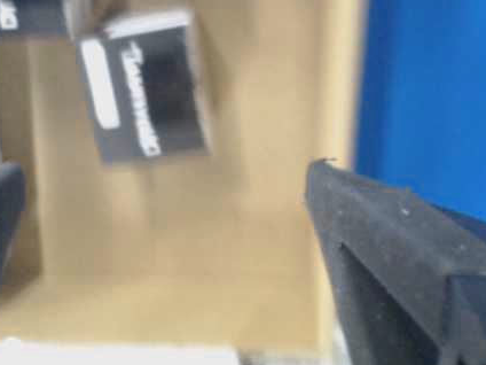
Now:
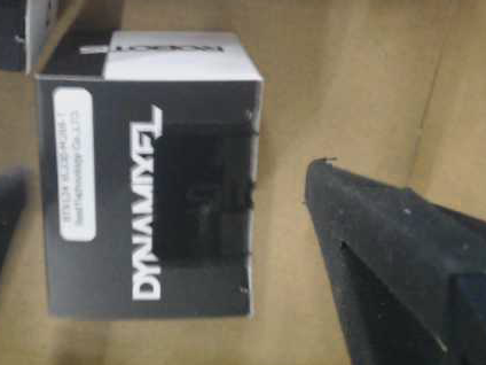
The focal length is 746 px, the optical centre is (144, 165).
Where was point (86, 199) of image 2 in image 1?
[111, 103]
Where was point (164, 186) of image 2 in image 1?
[150, 89]
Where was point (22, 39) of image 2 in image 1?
[66, 24]
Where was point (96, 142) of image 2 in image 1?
[111, 71]
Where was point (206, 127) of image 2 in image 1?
[166, 54]
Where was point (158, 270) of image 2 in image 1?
[156, 138]
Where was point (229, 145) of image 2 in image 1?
[179, 61]
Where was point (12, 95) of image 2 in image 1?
[74, 66]
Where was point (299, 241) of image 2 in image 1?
[263, 132]
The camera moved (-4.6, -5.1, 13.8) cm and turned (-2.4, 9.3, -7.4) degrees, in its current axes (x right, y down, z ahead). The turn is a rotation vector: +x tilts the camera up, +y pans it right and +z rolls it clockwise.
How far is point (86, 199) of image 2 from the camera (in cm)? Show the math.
Same point in image 1: (111, 103)
Lens distortion: small
With the camera's turn undone = (111, 103) rotated by (2.4, -9.3, 7.4) degrees = (-2, 58)
Parallax in y = 58 - 199 = -141 px
Pixels from centre = 58 - 165 = -107 px
Depth = (focal length * move down - pixels from centre * move ahead) / parallax = (746 * (-5.1) - (-107) * 13.8) / (-141) = (-3804.6 - (-1476.6)) / (-141) = -2328 / (-141) = 16.5 cm
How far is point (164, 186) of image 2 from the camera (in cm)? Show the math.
Same point in image 1: (150, 89)
Lens distortion: small
With the camera's turn undone = (150, 89) rotated by (2.4, -9.3, 7.4) degrees = (40, 50)
Parallax in y = 50 - 186 = -136 px
Pixels from centre = 50 - 165 = -115 px
Depth = (focal length * move down - pixels from centre * move ahead) / parallax = (746 * (-5.1) - (-115) * 13.8) / (-136) = (-3804.6 - (-1587)) / (-136) = -2217.6 / (-136) = 16.3 cm
